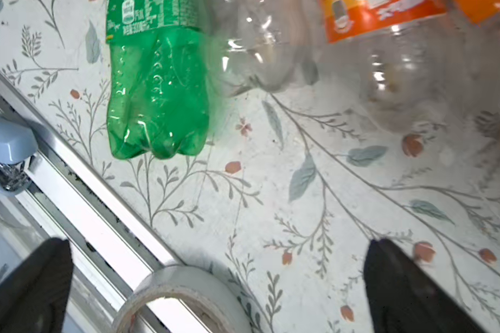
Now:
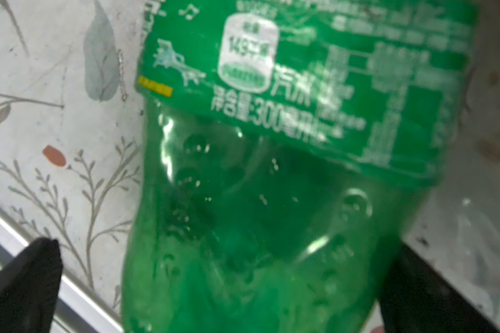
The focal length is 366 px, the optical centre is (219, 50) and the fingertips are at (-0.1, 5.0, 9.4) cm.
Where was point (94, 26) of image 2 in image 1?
[89, 31]
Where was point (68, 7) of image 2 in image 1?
[79, 25]
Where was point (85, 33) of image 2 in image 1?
[86, 34]
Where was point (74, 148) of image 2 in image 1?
[82, 88]
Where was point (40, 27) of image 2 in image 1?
[69, 35]
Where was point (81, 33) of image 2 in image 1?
[84, 34]
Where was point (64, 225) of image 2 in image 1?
[79, 130]
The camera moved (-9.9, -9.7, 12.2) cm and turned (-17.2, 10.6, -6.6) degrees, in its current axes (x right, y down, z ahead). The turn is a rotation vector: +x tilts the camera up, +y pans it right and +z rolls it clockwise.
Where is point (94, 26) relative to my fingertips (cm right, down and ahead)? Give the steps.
In image 1: (89, 31)
Lens distortion: small
Corrected for the turn = (89, 31) rotated by (17.2, -10.6, 6.6) degrees = (3, -114)
Shift in y = -114 - 26 = -140 px
Pixels from centre = -114 - 50 = -164 px
Depth = (focal length · move down - pixels from centre · move ahead) / shift = (366 · (-9.7) - (-164) · 12.2) / (-140) = (-3550.2 - (-2000.8)) / (-140) = -1549.4 / (-140) = 11.1 cm
Right of the camera = (x - centre x) · depth / focal length = (94 - 219) · 11.1 / 366 = -3.8 cm
Down from the camera = (y - centre y) · depth / focal length = (26 - 50) · 11.1 / 366 = -0.7 cm
From the fingertips = (right, down, depth) - fingertips = (-3.8, -0.7, 11.1) - (-0.1, 5.0, 9.4) = (-3.7, -5.7, 1.7) cm
Between the fingers? no
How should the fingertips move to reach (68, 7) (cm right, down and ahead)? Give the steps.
In image 1: (79, 25)
Lens distortion: small
Corrected for the turn = (79, 25) rotated by (17.2, -10.6, 6.6) degrees = (-10, -124)
Shift in y = -124 - 7 = -131 px
Pixels from centre = -124 - 50 = -174 px
Depth = (focal length · move down - pixels from centre · move ahead) / shift = (366 · (-9.7) - (-174) · 12.2) / (-131) = (-3550.2 - (-2122.8)) / (-131) = -1427.4 / (-131) = 10.9 cm
Right of the camera = (x - centre x) · depth / focal length = (68 - 219) · 10.9 / 366 = -4.5 cm
Down from the camera = (y - centre y) · depth / focal length = (7 - 50) · 10.9 / 366 = -1.3 cm
From the fingertips = (right, down, depth) - fingertips = (-4.5, -1.3, 10.9) - (-0.1, 5.0, 9.4) = (-4.4, -6.3, 1.5) cm
Between the fingers? no
